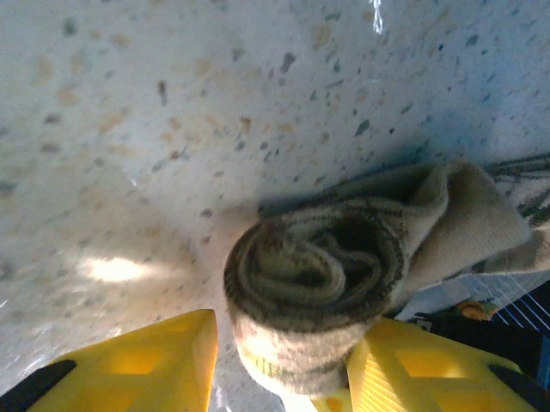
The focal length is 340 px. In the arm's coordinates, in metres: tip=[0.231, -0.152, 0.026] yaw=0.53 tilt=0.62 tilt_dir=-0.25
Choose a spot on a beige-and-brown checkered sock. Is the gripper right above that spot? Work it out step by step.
Beige-and-brown checkered sock: pixel (316, 279)
Going straight down, the gripper lands at: (252, 275)
Gap right in the picture ≈ 0.008 m
Gap up in the picture ≈ 0.026 m
Picture right, in the arm's axes = (cos(yaw), sin(yaw)) = (cos(0.53), sin(0.53)) = (0.863, 0.506)
Picture up, in the arm's axes = (-sin(yaw), cos(yaw)) = (-0.506, 0.863)
Move = gap right × picture right + gap up × picture up = 0.008 × (0.863, 0.506) + 0.026 × (-0.506, 0.863) = (-0.006, 0.026) m
Target = tip + move = (0.231, -0.152) + (-0.006, 0.026) = (0.225, -0.126) m
Distance to move = √((-0.006)² + 0.026²) = 0.027 m
Lined up (within 0.02 m)? 0.027 ≥ 0.02, so no
